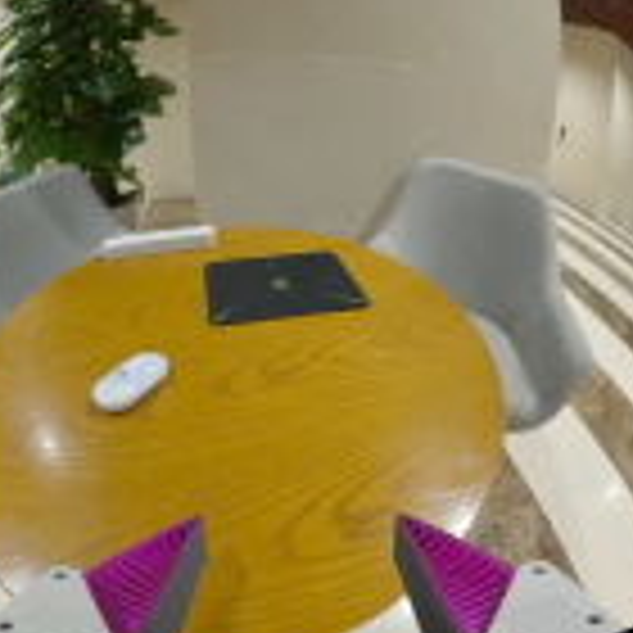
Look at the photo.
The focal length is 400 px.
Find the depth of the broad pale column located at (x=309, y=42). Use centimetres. 97.7 centimetres
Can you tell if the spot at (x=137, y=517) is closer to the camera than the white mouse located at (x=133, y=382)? yes
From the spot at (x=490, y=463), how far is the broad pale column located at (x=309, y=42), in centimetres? 117.4 centimetres
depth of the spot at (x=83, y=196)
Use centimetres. 115.6 centimetres
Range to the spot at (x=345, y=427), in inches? 16.2 inches
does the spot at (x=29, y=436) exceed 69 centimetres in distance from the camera no
